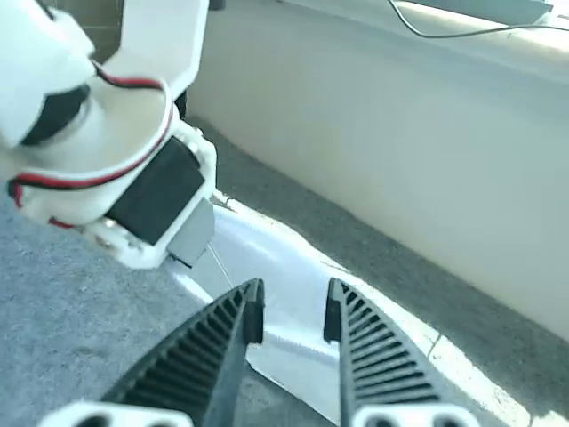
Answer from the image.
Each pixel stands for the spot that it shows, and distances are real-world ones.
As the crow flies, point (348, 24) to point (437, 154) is 0.181 metres.
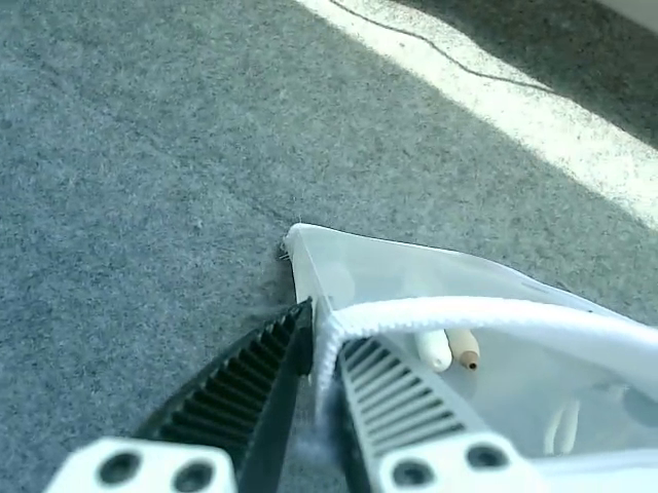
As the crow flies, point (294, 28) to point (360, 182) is 0.135 metres.
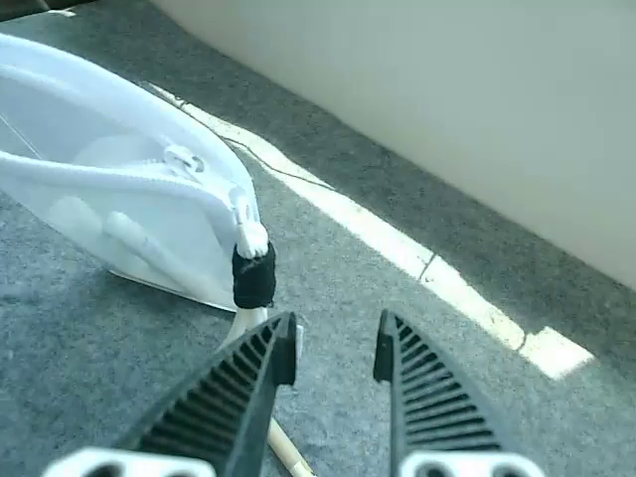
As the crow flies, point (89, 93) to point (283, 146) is 0.324 metres.
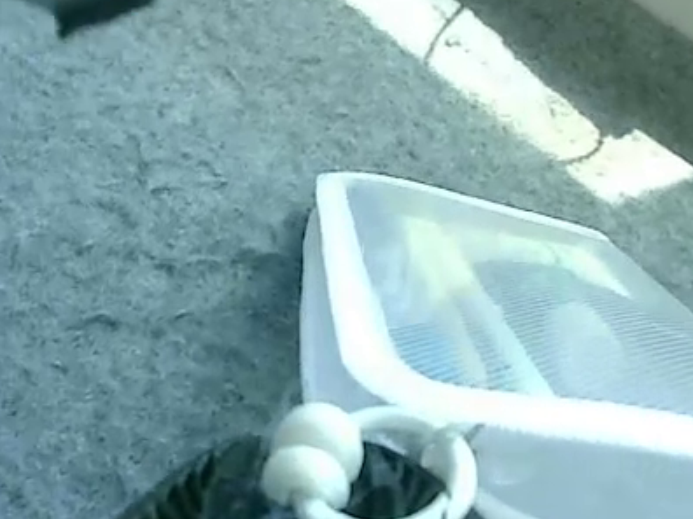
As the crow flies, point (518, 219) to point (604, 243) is 0.043 metres.
